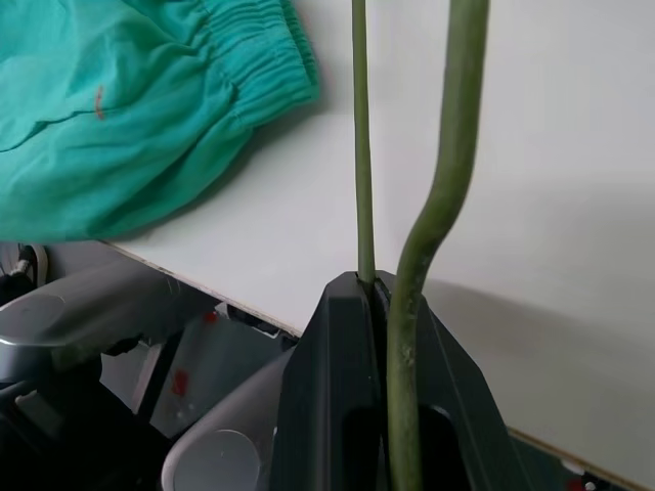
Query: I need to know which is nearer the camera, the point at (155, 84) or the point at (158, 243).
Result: Going with the point at (155, 84).
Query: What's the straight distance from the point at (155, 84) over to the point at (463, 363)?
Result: Close to 13.7 centimetres.
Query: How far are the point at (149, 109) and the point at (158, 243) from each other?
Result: About 5.9 centimetres apart.
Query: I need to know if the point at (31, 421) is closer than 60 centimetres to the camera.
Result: Yep.
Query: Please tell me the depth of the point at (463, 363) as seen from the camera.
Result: The depth is 6.7 centimetres.
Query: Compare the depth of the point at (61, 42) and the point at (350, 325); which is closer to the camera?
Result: Going with the point at (350, 325).
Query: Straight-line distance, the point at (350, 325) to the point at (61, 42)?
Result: Just about 17.4 centimetres.
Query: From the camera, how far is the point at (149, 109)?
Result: That's 14.3 centimetres.
